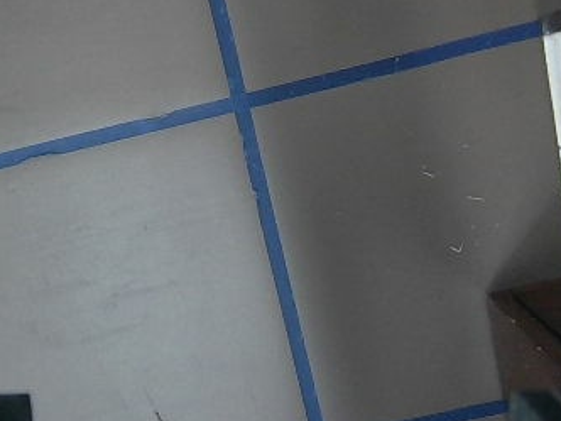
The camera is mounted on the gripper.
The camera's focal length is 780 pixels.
1. i need the depth for the surface at column 105, row 261
(Unit: centimetres)
50.0
2. The surface at column 355, row 323 from the surface at column 105, row 261, distance (centimetres)?
16.7
3. Find the distance between the surface at column 413, row 381 and the surface at column 179, row 376. (Unit: centimetres)
15.2
